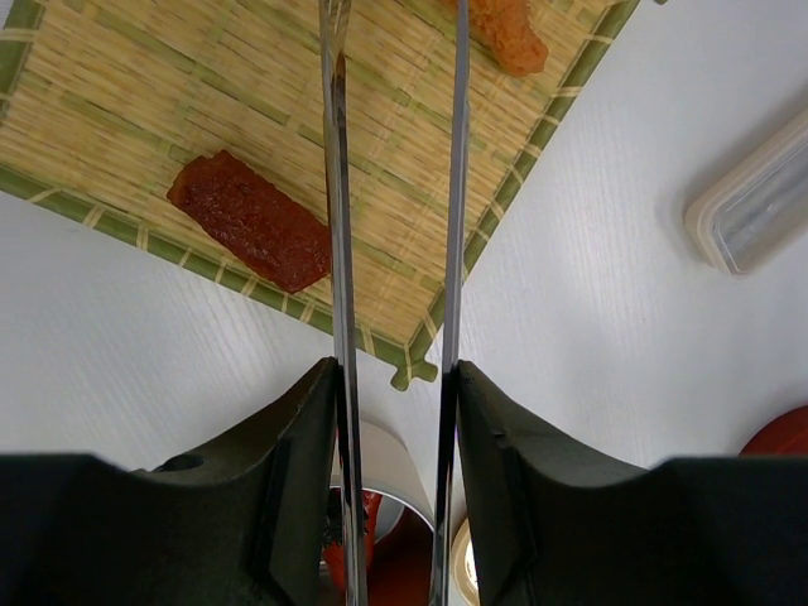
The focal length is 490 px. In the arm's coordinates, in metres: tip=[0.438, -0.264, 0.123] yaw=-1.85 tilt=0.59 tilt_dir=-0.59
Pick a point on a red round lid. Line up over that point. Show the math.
Red round lid: pixel (784, 436)
Going straight down, the gripper lands at: (362, 287)
Error right in the image ≈ 0.283 m
Error up in the image ≈ -0.116 m
Image right, in the arm's axes = (cos(yaw), sin(yaw)) = (cos(-1.85), sin(-1.85)) = (-0.276, -0.961)
Image up, in the arm's axes = (-sin(yaw), cos(yaw)) = (0.961, -0.276)
Move = error right × image right + error up × image up = 0.283 × (-0.276, -0.961) + (-0.116) × (0.961, -0.276) = (-0.190, -0.240) m
Target = tip + move = (0.438, -0.264) + (-0.190, -0.240) = (0.248, -0.504) m
Distance to move = √((-0.190)² + (-0.240)²) = 0.306 m
Lined up before moving (within 0.02 m)? 0.306 ≥ 0.02, so no
